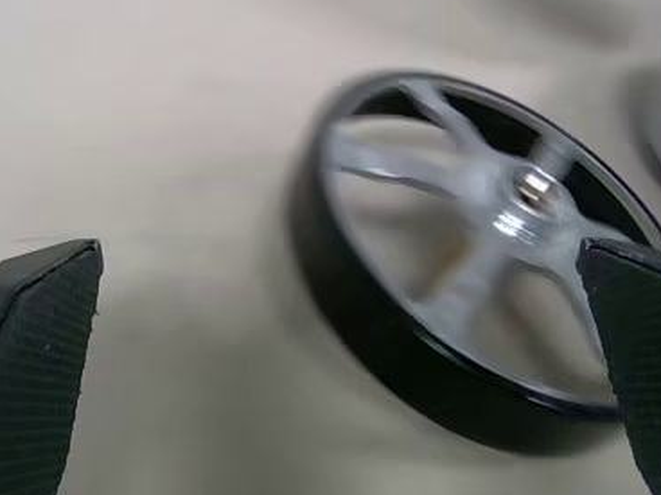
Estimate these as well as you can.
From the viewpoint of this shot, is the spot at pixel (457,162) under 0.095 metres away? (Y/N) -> N
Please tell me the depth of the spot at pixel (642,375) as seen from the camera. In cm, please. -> ~8.9 centimetres
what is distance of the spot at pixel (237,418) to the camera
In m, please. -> ~0.121 metres
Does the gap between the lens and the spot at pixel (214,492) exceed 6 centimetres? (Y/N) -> Y
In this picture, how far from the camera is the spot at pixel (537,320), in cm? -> ~15.2 centimetres
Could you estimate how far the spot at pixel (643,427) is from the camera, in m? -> ~0.089 metres
